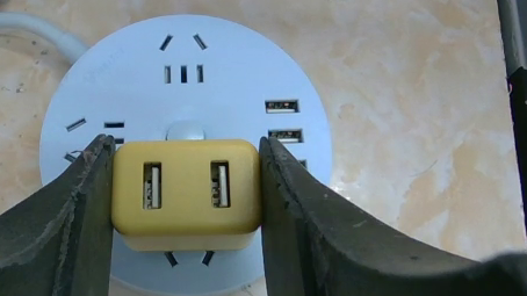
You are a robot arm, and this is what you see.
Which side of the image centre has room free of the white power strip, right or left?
Right.
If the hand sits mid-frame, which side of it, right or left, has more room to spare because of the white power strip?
Right.
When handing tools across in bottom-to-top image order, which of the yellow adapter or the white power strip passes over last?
The white power strip.
